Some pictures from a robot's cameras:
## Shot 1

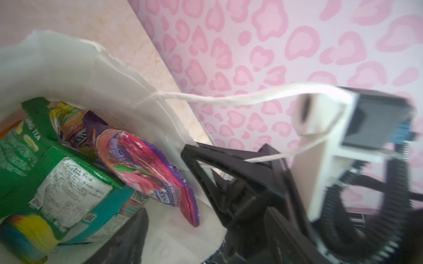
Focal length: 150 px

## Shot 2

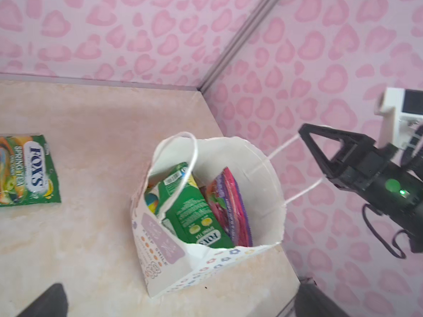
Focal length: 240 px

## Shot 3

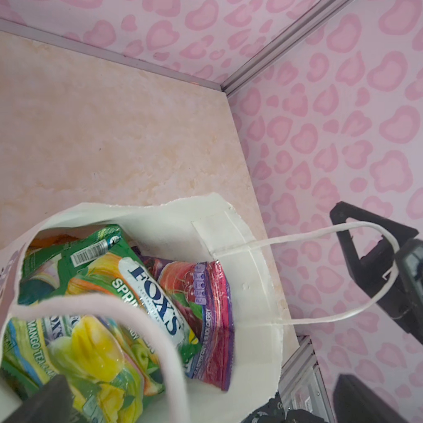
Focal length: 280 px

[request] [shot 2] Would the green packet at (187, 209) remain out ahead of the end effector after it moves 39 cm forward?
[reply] No.
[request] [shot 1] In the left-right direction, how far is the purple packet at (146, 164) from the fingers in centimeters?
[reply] Left 5.3 cm.
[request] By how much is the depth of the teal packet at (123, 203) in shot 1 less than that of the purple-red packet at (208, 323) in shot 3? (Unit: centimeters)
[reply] 5.5 cm.
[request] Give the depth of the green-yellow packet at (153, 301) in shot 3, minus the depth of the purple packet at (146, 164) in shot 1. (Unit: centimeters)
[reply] 13.3 cm.
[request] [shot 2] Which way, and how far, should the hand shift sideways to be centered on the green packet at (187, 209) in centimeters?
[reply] Right 1.7 cm.
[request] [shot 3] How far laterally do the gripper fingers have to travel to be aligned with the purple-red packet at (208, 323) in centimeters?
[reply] Right 0.9 cm.
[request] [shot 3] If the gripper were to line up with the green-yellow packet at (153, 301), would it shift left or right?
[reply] Left.
